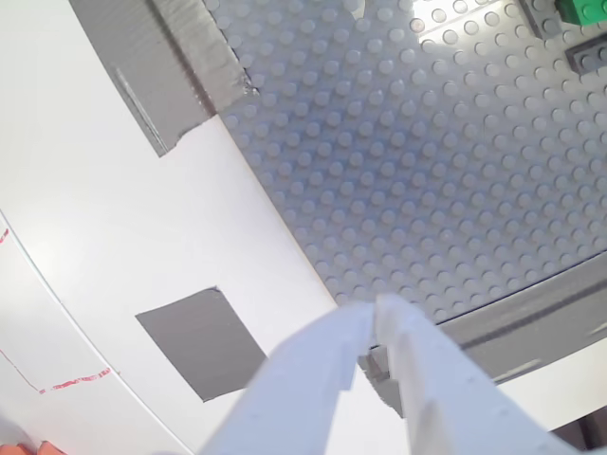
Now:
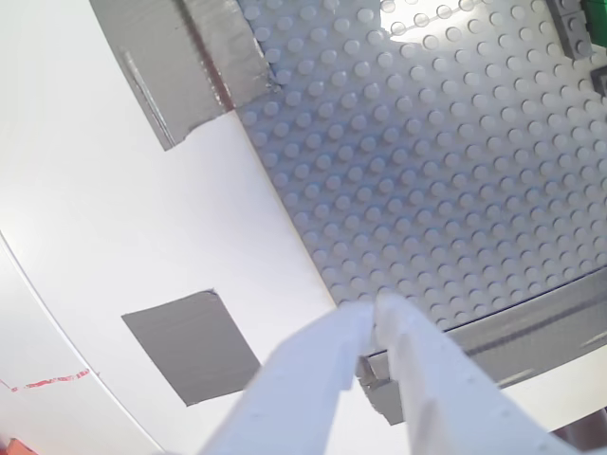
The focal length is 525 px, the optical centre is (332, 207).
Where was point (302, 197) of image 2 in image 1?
[288, 194]
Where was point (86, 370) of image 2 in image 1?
[107, 369]
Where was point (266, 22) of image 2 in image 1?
[237, 30]
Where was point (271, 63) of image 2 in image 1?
[246, 68]
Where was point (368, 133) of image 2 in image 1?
[344, 129]
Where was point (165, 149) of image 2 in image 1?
[159, 155]
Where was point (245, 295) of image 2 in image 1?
[245, 291]
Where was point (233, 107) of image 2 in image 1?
[216, 112]
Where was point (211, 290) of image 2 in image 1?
[215, 287]
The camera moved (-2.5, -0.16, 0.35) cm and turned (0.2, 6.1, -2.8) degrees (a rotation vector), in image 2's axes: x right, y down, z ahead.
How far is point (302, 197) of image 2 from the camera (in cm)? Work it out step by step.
In image 1: (288, 194)
Lens distortion: small
With the camera's turn undone = (288, 194) rotated by (-0.2, -6.1, 2.8) degrees = (232, 192)
Parallax in x = 232 - 302 = -70 px
Pixels from centre = 232 - 332 = -100 px
Depth = (focal length * move right - pixels from centre * move ahead) / parallax = (525 * (-2.5) - (-100) * 0.35) / (-70) = (-1312.5 - (-35)) / (-70) = -1277.5 / (-70) = 18.2 cm
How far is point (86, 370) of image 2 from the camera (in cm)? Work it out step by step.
In image 1: (107, 369)
Lens distortion: too large to triangulate
Estimated depth: about 22.8 cm
